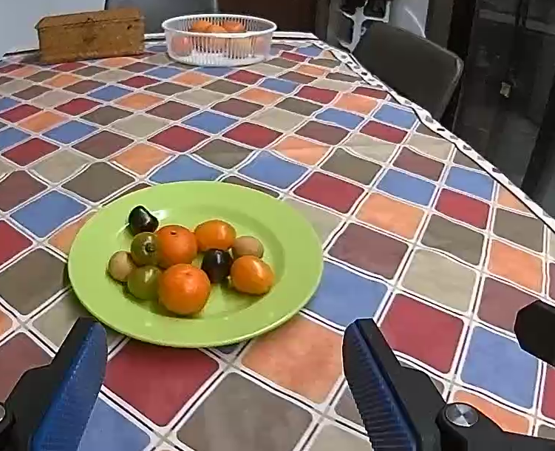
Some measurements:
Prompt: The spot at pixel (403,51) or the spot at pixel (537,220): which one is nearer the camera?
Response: the spot at pixel (537,220)

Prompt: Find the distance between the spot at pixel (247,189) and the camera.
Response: 18.5 inches

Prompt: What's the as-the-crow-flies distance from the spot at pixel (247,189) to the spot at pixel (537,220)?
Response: 14.4 inches

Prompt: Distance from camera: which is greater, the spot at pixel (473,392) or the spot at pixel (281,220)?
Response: the spot at pixel (281,220)

